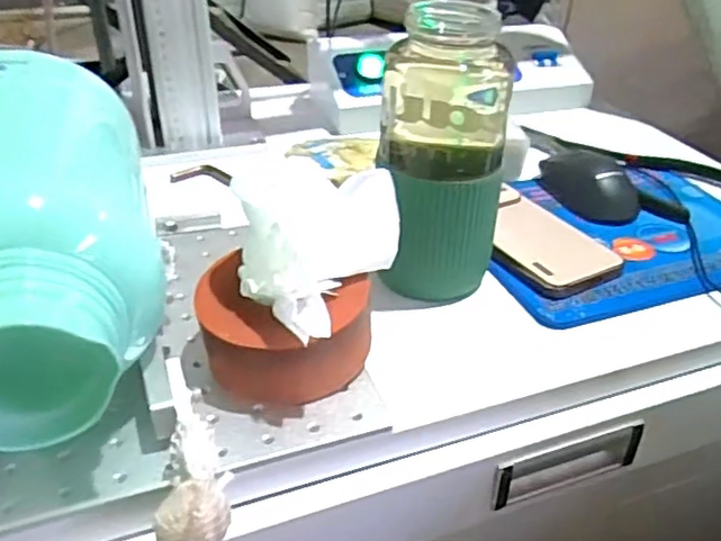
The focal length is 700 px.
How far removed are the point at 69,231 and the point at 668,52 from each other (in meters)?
0.979

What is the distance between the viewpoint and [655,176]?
2.174 ft

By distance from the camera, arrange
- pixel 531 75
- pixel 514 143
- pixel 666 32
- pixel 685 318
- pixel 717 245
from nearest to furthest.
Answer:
pixel 685 318, pixel 717 245, pixel 514 143, pixel 531 75, pixel 666 32

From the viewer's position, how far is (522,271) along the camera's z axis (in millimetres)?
513

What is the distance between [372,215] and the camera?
16.49 inches

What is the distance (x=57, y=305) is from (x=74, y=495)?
9.8cm

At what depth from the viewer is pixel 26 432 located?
317 mm

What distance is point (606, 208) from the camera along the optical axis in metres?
0.596

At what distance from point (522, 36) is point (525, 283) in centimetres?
45.2

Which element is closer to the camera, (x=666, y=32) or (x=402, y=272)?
(x=402, y=272)

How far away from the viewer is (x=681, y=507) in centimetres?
56.0

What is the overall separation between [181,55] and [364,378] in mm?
387

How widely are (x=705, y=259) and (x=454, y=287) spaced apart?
20.8 centimetres

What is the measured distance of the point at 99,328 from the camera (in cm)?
33.2

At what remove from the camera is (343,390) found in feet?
1.352

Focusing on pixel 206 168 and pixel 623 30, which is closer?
pixel 206 168

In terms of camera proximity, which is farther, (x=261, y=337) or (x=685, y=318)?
(x=685, y=318)

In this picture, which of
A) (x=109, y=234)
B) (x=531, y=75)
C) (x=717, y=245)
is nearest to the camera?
(x=109, y=234)

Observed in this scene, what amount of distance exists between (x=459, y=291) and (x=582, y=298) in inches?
3.50

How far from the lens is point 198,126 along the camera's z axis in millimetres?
693

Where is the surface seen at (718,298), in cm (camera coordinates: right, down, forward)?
(26.2, 2.1, 49.7)

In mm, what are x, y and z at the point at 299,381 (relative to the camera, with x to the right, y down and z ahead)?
(-34, 63, 399)

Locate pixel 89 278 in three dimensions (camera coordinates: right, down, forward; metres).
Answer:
(-0.129, 0.004, 0.345)
